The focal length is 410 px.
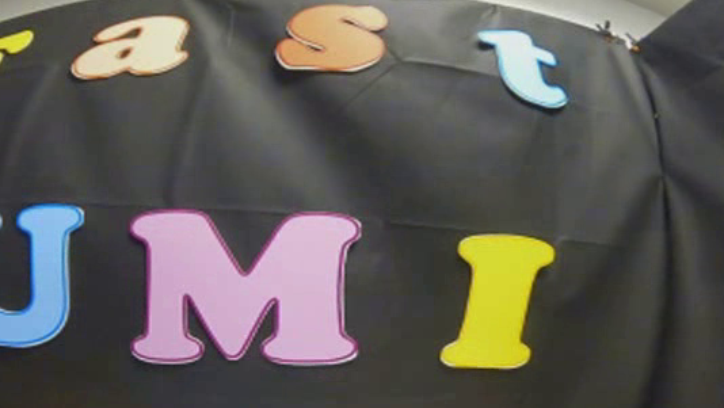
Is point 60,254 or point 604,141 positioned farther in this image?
point 604,141

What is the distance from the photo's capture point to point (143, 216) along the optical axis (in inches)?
23.64

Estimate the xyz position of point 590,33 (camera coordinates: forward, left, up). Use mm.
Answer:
(803, -550, 539)

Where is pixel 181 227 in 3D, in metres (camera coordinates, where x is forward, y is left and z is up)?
(0.605, 0.285, -0.028)

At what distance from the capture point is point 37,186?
0.572 m

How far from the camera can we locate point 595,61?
787mm

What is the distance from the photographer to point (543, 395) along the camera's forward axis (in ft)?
2.214

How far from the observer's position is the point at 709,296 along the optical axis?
1.839 ft

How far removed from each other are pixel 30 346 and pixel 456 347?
2.708 ft

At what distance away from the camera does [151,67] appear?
0.641 meters

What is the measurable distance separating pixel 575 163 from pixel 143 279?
82.3cm

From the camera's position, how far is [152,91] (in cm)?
62.9

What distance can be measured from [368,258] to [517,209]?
286 mm

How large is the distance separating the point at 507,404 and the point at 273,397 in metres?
0.448

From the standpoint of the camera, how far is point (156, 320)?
58.3 centimetres

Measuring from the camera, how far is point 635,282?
68.9cm

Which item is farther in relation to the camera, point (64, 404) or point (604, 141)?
point (604, 141)

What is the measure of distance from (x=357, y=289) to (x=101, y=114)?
59.4cm

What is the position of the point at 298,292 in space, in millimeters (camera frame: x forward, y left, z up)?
(624, 99, -154)

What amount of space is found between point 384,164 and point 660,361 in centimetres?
73.3
